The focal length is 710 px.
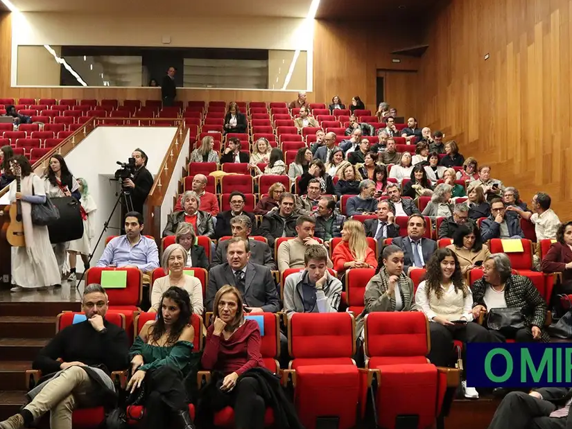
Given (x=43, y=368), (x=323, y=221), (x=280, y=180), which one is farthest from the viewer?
(x=280, y=180)

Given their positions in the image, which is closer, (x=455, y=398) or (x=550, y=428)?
(x=550, y=428)

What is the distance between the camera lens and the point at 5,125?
11060 mm

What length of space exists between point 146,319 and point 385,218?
2.67 m

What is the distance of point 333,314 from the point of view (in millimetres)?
3772

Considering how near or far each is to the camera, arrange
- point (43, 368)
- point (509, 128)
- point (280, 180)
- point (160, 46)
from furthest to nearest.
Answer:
point (160, 46)
point (509, 128)
point (280, 180)
point (43, 368)

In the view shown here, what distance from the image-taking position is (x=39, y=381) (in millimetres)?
3351

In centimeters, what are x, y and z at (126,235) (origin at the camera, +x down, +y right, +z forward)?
(15, -113, 503)

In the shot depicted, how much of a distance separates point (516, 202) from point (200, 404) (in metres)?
4.18

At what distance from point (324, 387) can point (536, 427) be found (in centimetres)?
100

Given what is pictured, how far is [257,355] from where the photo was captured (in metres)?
3.45

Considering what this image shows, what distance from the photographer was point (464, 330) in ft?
13.2

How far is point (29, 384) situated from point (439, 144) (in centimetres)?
746

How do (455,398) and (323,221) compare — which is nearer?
(455,398)

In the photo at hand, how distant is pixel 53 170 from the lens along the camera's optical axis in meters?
5.78

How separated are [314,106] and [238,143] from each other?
469 centimetres

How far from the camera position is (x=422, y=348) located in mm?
3769

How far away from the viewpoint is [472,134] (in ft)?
35.2

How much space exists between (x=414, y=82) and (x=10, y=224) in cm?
1020

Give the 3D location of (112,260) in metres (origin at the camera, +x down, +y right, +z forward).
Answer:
(0.32, -1.20, 4.93)

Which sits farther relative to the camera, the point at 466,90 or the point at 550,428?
the point at 466,90

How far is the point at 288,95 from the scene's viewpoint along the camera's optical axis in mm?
13786

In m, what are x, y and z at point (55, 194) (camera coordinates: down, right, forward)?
(-0.16, -1.84, 5.66)
